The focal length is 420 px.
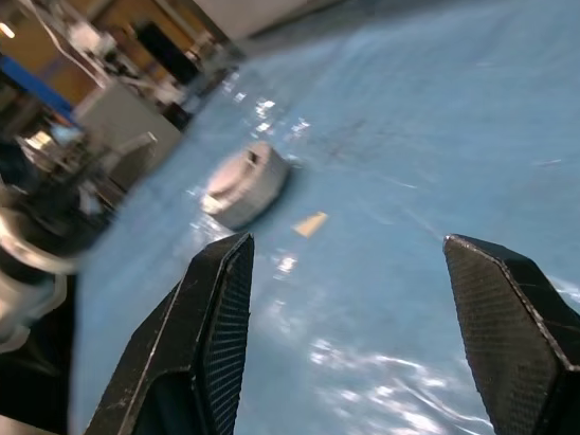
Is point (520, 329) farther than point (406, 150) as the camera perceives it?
No

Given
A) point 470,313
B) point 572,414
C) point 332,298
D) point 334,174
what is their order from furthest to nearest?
1. point 334,174
2. point 332,298
3. point 470,313
4. point 572,414

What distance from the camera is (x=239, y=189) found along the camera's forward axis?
0.390 metres

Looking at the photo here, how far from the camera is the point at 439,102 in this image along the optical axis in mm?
327

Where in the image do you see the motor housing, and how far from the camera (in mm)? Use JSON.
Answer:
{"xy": [246, 184], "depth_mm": 388}

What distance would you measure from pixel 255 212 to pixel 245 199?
0.018m

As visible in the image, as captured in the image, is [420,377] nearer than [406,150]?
Yes

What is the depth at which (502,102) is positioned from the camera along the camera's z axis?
276 millimetres

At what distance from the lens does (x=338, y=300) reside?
0.850ft

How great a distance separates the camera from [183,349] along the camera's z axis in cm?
6.3

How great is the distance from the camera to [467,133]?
28.0 centimetres

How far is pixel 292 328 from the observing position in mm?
270

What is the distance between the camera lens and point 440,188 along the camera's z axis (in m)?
0.263

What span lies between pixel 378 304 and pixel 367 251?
43 millimetres

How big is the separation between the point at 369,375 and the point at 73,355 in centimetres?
43.2

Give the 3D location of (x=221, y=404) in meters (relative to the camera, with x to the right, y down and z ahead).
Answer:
(-0.011, 0.032, 0.071)

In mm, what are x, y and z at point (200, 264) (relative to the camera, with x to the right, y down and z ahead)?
(-17, 9, 80)

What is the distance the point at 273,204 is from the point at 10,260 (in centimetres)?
21.7
